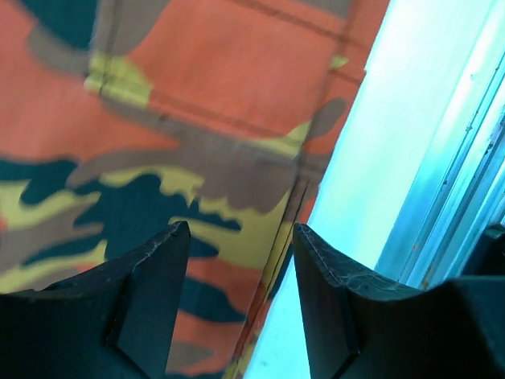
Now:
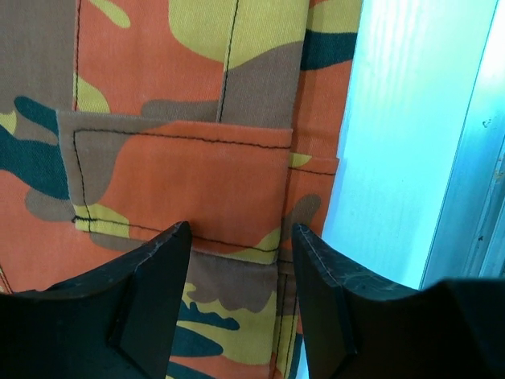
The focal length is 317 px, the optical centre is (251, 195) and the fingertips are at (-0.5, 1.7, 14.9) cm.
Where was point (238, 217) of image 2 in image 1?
[275, 100]
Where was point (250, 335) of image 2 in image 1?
[250, 240]
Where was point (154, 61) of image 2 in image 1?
out of view
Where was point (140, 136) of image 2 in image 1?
out of view
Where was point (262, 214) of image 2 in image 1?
[299, 101]
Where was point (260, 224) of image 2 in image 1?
[295, 111]
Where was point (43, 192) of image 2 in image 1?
[54, 32]
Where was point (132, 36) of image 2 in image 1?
out of view
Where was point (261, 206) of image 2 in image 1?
[301, 92]
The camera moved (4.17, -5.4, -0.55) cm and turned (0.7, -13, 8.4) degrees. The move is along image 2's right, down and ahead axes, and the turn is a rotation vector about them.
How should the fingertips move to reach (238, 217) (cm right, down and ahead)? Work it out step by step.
Match in image 1: (275, 100)
Lens distortion: small
Without the rotation = (275, 100) rotated by (-0.7, 13, -8.4) degrees = (335, 93)
Parallax in y = 93 - 217 = -124 px
Pixels from centre = 93 - 195 = -102 px
Depth = (focal length * move down - pixels from centre * move ahead) / parallax = (317 * (-5.4) - (-102) * (-0.55)) / (-124) = (-1711.8 - 56.1) / (-124) = -1767.9 / (-124) = 14.3 cm
Right of the camera = (x - centre x) * depth / focal length = (238 - 251) * 14.3 / 317 = -0.6 cm
Down from the camera = (y - centre y) * depth / focal length = (217 - 195) * 14.3 / 317 = 1.0 cm
Offset = (right, down, depth) - fingertips = (-0.6, 1.0, 14.3) - (-0.5, 1.7, 14.9) = (-0.1, -0.7, -0.6) cm
Between the fingers? yes
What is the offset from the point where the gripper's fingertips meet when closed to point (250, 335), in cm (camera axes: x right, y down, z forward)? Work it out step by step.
Match in image 1: (250, 240)
Lens distortion: small
Without the rotation = (250, 240) rotated by (-0.7, 13, -8.4) degrees = (330, 240)
Parallax in y = 240 - 335 = -95 px
Pixels from centre = 240 - 195 = 45 px
Depth = (focal length * move down - pixels from centre * move ahead) / parallax = (317 * (-5.4) - 45 * (-0.55)) / (-95) = (-1711.8 - (-24.75)) / (-95) = -1687.05 / (-95) = 17.8 cm
Right of the camera = (x - centre x) * depth / focal length = (250 - 251) * 17.8 / 317 = -0.1 cm
Down from the camera = (y - centre y) * depth / focal length = (335 - 195) * 17.8 / 317 = 7.9 cm
Offset = (right, down, depth) - fingertips = (-0.1, 7.9, 17.8) - (-0.5, 1.7, 14.9) = (0.4, 6.2, 2.9) cm
Between the fingers? no
